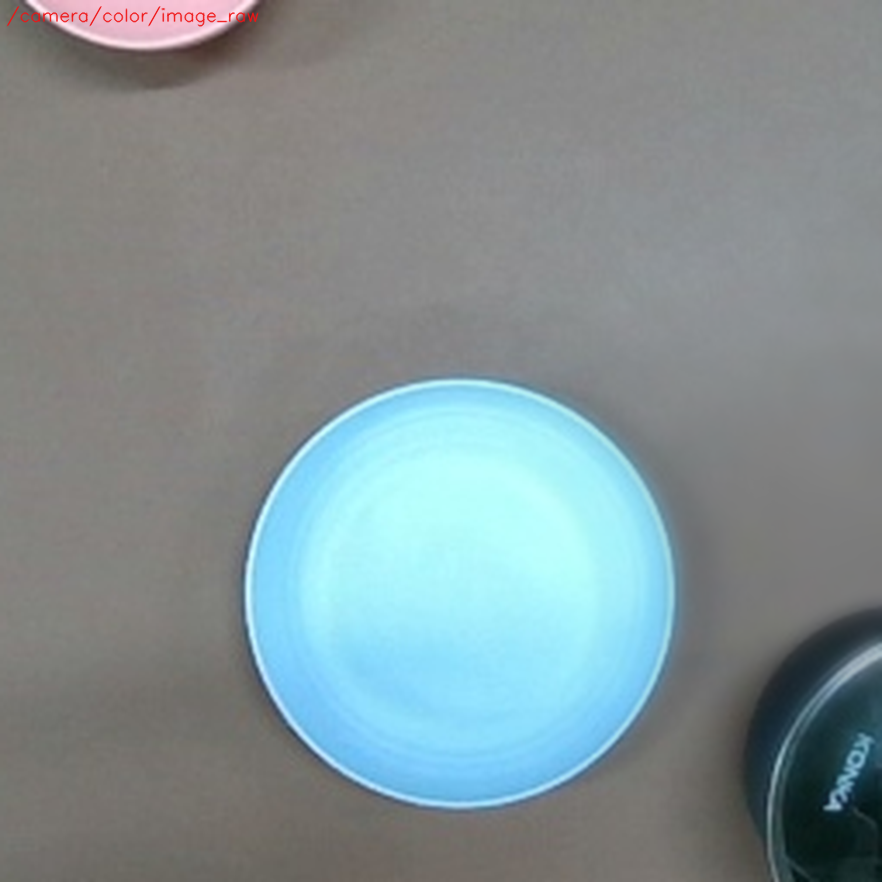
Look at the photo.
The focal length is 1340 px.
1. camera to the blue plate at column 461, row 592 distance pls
About 64.6 cm
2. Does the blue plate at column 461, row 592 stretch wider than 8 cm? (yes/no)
Yes
